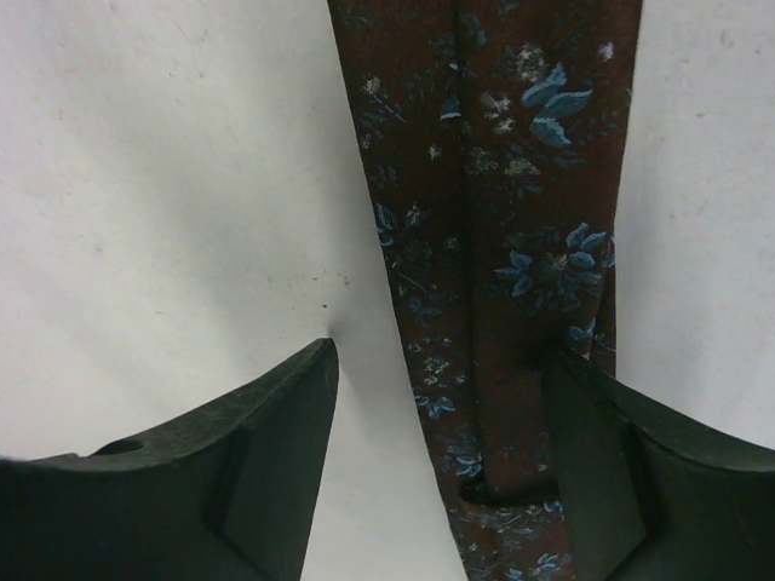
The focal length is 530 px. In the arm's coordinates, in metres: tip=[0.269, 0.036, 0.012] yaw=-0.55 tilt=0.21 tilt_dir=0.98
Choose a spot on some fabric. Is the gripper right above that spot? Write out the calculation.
Fabric: pixel (488, 79)
Going straight down, the gripper lands at: (437, 354)
Offset right in the picture ≈ 0.010 m
Offset up in the picture ≈ 0.078 m
Picture right, in the arm's axes = (cos(yaw), sin(yaw)) = (cos(-0.55), sin(-0.55)) = (0.853, -0.523)
Picture up, in the arm's axes = (-sin(yaw), cos(yaw)) = (0.523, 0.853)
Move = offset right × picture right + offset up × picture up = 0.010 × (0.853, -0.523) + 0.078 × (0.523, 0.853) = (0.049, 0.061) m
New position = tip + move = (0.269, 0.036) + (0.049, 0.061) = (0.318, 0.097) m
Distance to move = √(0.049² + 0.061²) = 0.078 m
Lined up (within 0.02 m)? 0.078 ≥ 0.02, so no
